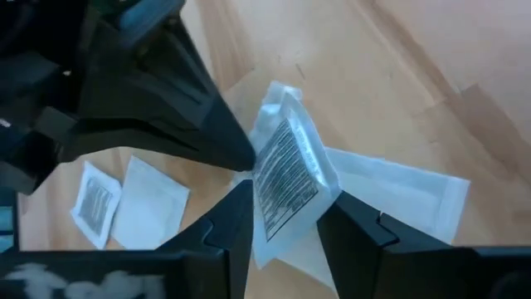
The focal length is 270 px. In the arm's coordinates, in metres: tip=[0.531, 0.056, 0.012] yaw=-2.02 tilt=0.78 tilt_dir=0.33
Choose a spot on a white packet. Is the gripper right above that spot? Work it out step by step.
White packet: at (295, 183)
Going straight down, the gripper lands at: (290, 194)
Offset right in the picture ≈ 0.007 m
Offset up in the picture ≈ 0.004 m
Picture right, in the arm's axes = (cos(yaw), sin(yaw)) = (cos(-2.02), sin(-2.02)) = (-0.434, -0.901)
Picture up, in the arm's axes = (-sin(yaw), cos(yaw)) = (0.901, -0.434)
Move = offset right × picture right + offset up × picture up = 0.007 × (-0.434, -0.901) + 0.004 × (0.901, -0.434) = (0.001, -0.008) m
New position = tip + move = (0.531, 0.056) + (0.001, -0.008) = (0.532, 0.048) m
Length of the move = √(0.001² + (-0.008)²) = 0.008 m
Lined up (within 0.02 m)? 0.008 < 0.02, so yes
